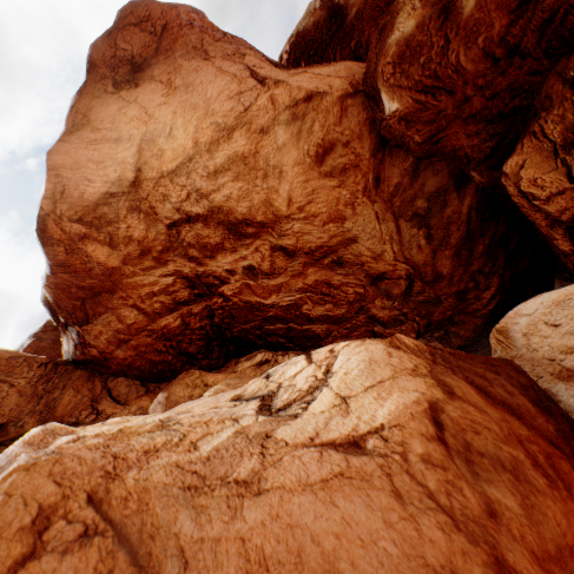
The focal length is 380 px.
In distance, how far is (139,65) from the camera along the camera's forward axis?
18185 millimetres

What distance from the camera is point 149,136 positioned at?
595 inches

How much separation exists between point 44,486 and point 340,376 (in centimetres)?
476

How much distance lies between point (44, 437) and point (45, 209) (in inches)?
473

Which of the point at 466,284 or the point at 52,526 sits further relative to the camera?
the point at 466,284

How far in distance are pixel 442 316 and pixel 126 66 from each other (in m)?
19.8

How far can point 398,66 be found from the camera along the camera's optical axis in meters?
14.0

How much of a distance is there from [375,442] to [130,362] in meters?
17.8

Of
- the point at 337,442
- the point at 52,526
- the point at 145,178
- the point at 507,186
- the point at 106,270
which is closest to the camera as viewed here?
the point at 52,526

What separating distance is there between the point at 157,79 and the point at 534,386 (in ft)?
59.5

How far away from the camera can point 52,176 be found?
15.0 m

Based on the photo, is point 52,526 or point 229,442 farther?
point 229,442

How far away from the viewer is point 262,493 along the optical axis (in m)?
4.78

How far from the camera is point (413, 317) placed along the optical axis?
17929 millimetres

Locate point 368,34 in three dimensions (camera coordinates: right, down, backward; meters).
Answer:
(5.92, -18.49, -26.97)

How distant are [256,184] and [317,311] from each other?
6627 millimetres

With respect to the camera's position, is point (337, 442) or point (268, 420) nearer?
point (337, 442)

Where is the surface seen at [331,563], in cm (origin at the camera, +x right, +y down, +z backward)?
(46, 287, -406)

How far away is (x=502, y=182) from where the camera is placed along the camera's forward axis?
529 inches

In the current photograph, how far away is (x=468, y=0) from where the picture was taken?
40.5 feet

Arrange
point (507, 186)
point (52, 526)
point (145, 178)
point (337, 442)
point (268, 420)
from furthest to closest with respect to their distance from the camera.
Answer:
1. point (145, 178)
2. point (507, 186)
3. point (268, 420)
4. point (337, 442)
5. point (52, 526)

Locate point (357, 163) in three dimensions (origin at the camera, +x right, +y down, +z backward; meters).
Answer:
(2.94, -5.21, -15.62)

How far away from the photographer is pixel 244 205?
1506 centimetres
